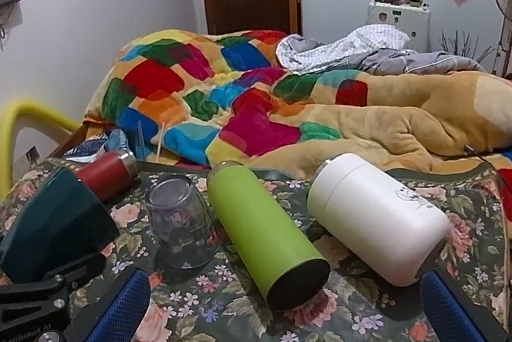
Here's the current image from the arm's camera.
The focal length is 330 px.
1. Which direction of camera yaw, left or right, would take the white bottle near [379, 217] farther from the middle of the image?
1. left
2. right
1
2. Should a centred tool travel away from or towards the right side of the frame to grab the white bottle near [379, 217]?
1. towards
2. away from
1
